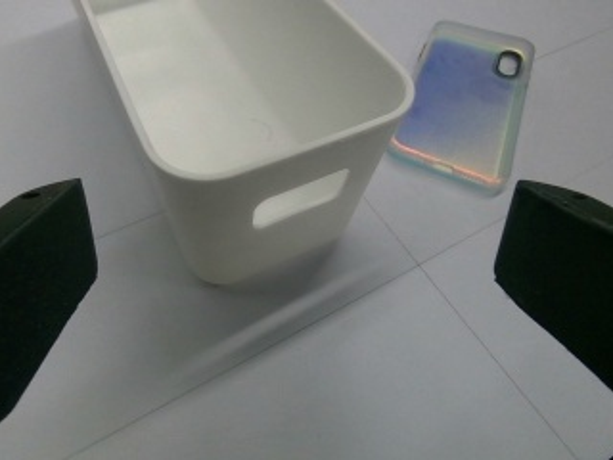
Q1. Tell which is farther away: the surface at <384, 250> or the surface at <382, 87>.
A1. the surface at <384, 250>

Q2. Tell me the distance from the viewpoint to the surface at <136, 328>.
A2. 0.187 metres

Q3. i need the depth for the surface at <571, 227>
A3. 0.073 metres

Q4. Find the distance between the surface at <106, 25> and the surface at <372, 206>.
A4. 0.243 metres

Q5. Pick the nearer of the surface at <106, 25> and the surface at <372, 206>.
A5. the surface at <372, 206>

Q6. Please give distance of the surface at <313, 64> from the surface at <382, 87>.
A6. 0.053 metres

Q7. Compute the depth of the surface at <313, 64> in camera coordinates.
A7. 0.205 metres

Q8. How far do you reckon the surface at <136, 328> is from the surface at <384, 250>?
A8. 0.130 metres

